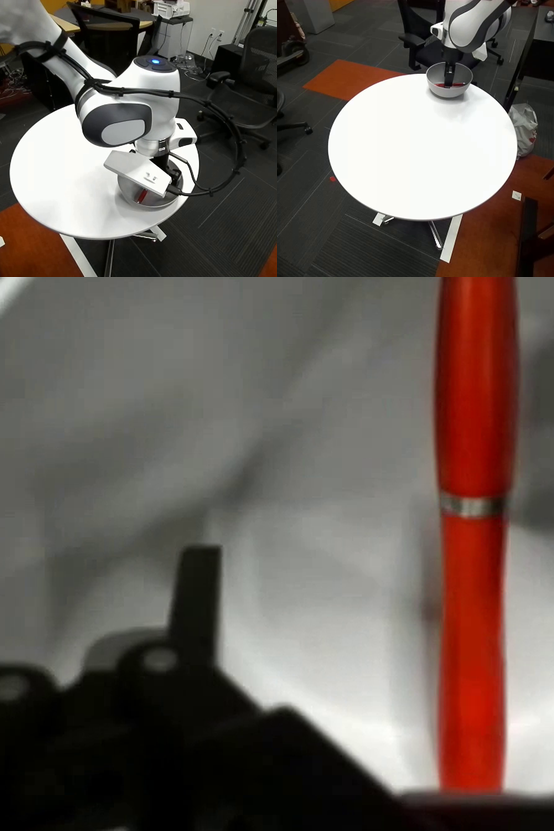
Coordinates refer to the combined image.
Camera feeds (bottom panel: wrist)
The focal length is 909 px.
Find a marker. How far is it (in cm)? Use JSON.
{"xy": [477, 389], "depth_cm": 14.2}
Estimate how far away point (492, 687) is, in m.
0.167
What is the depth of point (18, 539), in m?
0.139
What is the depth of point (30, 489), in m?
0.136
